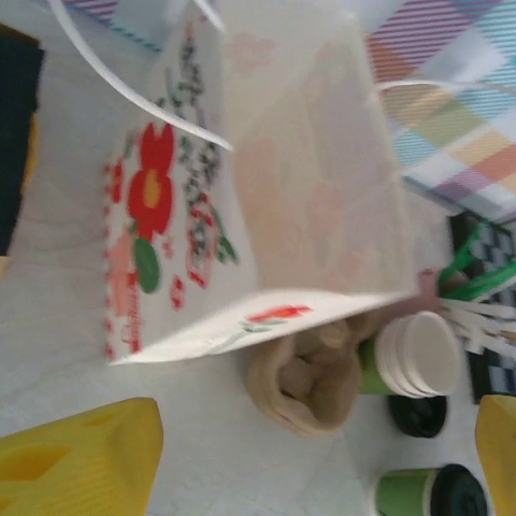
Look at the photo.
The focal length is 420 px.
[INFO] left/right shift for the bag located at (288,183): Left 0.022 m.
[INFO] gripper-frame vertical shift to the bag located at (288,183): Down 0.028 m.
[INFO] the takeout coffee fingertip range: 0.421 m.
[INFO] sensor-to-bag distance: 0.364 m.
